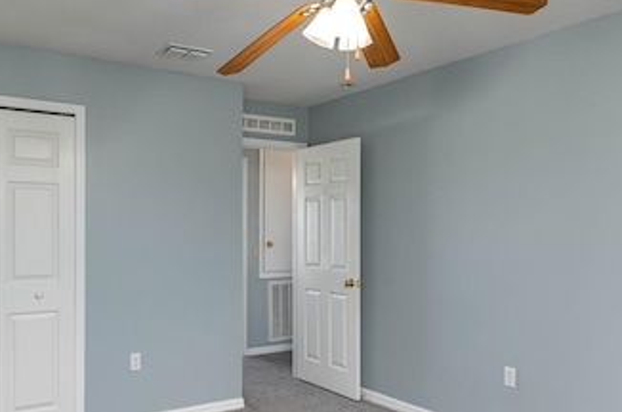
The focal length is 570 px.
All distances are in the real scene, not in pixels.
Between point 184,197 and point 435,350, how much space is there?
6.70 ft

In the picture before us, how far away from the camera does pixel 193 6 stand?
9.41ft

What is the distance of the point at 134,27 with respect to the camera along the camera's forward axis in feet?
10.2

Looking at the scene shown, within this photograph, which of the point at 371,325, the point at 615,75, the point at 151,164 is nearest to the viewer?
the point at 615,75

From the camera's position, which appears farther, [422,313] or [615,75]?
[422,313]

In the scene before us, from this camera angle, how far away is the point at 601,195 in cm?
323

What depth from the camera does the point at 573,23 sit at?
3345 millimetres

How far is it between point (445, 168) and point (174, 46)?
6.45 ft

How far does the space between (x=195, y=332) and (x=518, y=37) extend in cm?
277

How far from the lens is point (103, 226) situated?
3.62m

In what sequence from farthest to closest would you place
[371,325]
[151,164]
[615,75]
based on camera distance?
[371,325] > [151,164] > [615,75]

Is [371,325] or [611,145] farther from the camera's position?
[371,325]

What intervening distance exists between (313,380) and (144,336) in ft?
5.58

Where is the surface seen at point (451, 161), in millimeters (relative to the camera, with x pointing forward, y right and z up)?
(4035, 919, 291)

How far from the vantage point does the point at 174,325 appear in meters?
3.88

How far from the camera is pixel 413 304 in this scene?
423cm

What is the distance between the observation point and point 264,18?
3.06 m

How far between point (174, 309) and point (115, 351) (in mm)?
495

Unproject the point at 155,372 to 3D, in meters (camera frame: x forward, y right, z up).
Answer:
(3.78, -1.07, -1.14)

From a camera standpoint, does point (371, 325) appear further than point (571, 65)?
Yes

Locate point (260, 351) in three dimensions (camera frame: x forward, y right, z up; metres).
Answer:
(6.07, -0.56, -1.57)

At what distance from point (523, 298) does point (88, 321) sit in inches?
106

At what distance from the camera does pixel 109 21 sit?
3.03 m
